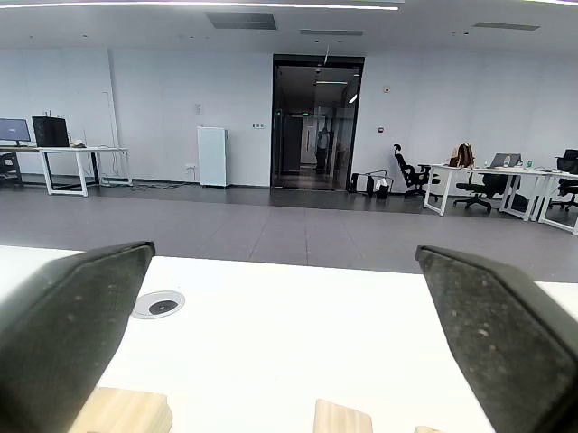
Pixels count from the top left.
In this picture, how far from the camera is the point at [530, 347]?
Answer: The depth is 0.052 m.
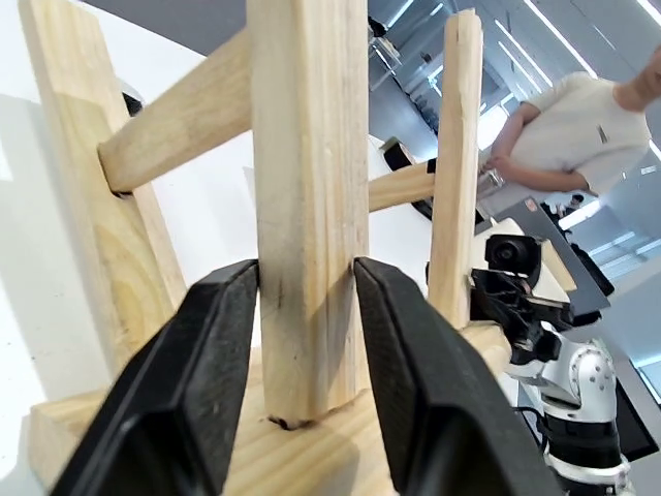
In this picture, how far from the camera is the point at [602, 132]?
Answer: The depth is 1.006 m.
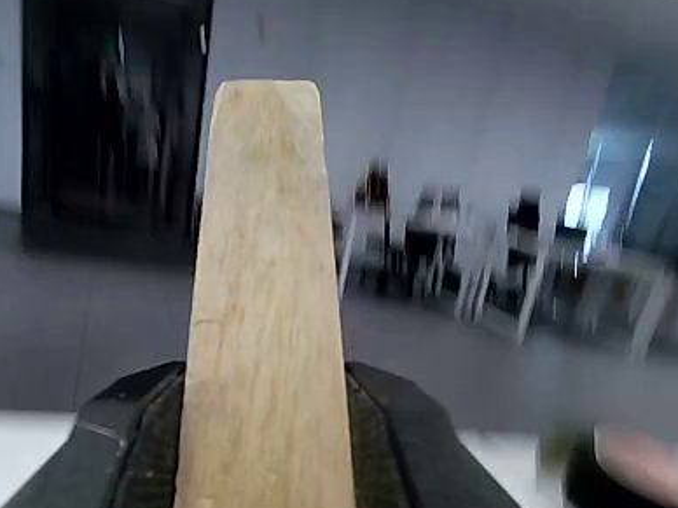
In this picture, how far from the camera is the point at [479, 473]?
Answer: The depth is 0.069 m.
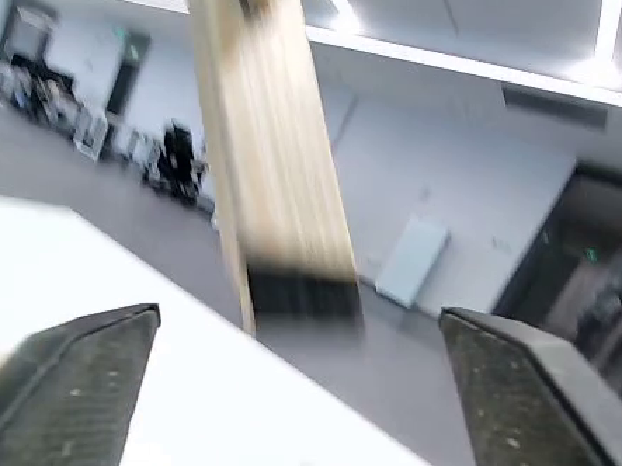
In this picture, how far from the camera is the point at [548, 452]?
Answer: The depth is 0.058 m.
